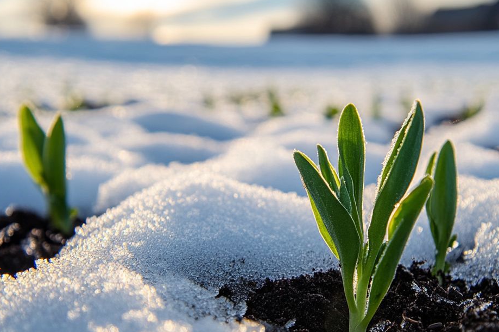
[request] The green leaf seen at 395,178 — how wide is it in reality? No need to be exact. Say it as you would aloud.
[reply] Ten millimetres
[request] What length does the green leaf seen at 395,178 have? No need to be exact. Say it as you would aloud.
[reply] Sixty-two millimetres
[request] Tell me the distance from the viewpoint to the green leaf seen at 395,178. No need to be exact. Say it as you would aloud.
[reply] Two hundred seventy millimetres
